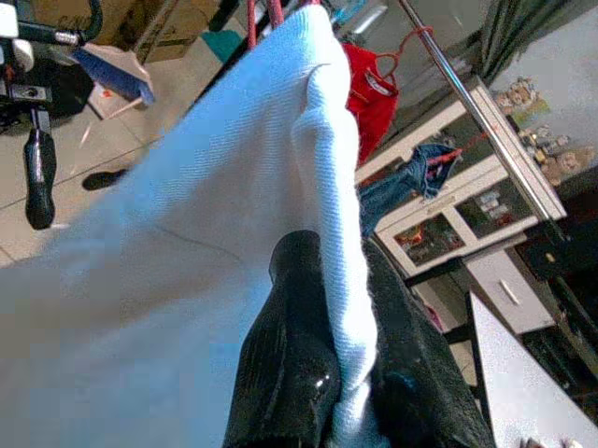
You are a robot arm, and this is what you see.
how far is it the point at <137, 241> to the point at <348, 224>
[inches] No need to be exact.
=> Looks like 3 inches.
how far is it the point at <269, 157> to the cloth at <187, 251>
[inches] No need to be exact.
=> Looks like 2 inches.
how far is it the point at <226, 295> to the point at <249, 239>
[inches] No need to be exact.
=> Looks like 1 inch.
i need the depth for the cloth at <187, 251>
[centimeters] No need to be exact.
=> Roughly 11 centimeters from the viewpoint.
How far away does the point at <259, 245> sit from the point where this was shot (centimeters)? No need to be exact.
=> 10 centimeters from the camera.
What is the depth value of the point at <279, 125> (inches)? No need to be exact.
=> It's 3 inches away.
